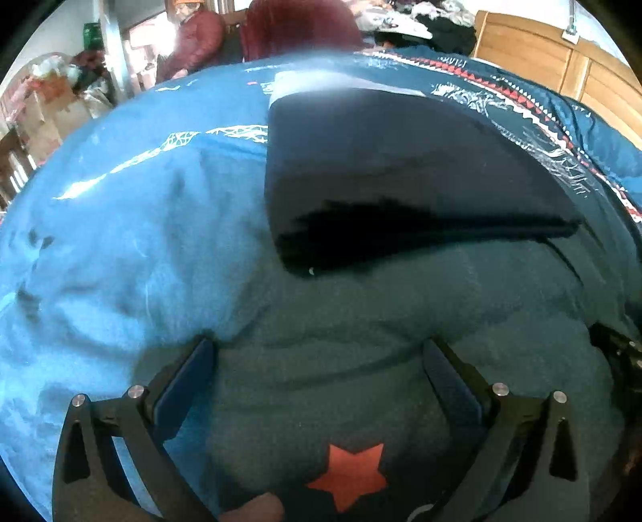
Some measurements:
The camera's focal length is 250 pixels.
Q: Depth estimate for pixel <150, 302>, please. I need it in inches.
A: It's 3.8 in away.
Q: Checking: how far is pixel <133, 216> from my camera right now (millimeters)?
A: Depth: 133 mm.
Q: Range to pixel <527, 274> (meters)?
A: 0.103 m, roughly.
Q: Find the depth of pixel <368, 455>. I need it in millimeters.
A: 66 mm or so.
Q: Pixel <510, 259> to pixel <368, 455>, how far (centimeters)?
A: About 12.2 cm, straight-line.
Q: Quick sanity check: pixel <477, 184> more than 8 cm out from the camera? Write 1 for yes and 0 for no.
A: 1
